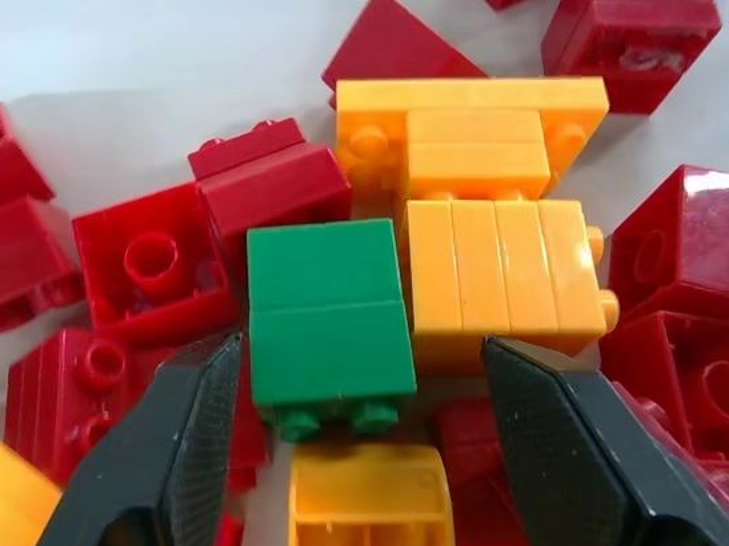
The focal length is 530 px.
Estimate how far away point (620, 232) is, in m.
0.131
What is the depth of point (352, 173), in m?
0.133
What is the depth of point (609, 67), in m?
0.134
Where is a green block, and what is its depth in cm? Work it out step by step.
Position in the image: (327, 328)
Opposite edges: (317, 224), (337, 417)
Apparent span = sqrt((337 - 317)^2 + (417 - 224)^2) = 194 px
Real span ≈ 3.9 cm
Distance from the camera = focal length * real span / apparent span = 530 * 3.9 / 194 = 10.7 cm
